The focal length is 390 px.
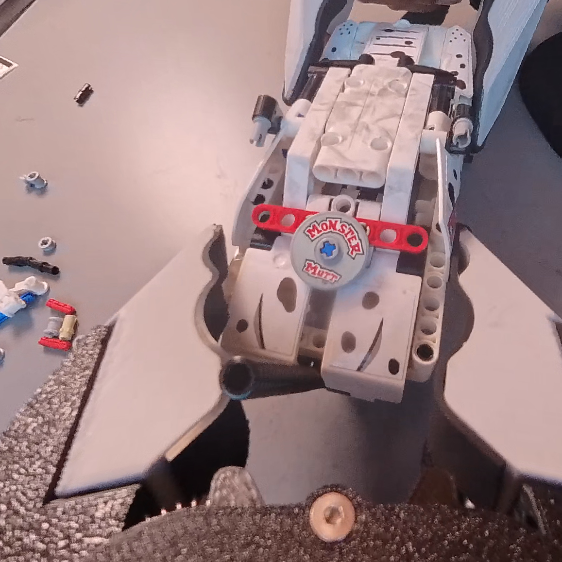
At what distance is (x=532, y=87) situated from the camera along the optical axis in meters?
0.215

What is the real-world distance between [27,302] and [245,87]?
19.0cm

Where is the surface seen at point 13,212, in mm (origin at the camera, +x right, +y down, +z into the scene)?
(-157, -42, 266)

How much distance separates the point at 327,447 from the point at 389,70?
0.155 meters

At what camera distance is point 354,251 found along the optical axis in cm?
11.1

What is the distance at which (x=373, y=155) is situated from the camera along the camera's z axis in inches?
4.69

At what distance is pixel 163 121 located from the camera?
0.921 ft

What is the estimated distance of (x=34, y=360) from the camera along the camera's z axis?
0.216 m

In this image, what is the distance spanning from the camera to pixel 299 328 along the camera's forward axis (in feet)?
0.379

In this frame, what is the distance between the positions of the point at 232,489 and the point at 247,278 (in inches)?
2.77

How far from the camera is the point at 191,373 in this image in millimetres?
82

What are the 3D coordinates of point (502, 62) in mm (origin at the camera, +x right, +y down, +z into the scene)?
(89, -88, 142)

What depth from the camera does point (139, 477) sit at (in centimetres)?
6.6

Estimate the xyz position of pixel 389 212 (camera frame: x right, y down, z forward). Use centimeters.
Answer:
(3.4, -2.2, 11.7)

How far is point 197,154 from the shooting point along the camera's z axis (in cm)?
25.9
